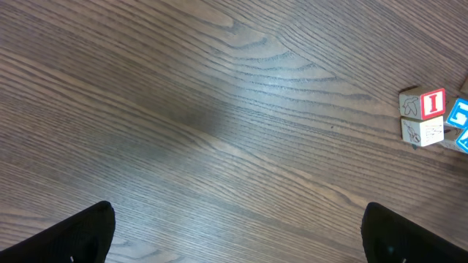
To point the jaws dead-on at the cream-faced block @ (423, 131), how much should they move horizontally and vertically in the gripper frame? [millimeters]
219 millimeters to the right, 48 millimeters down.
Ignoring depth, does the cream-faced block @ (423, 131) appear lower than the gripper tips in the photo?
No.
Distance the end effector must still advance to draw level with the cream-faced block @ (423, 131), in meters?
0.176 meters.
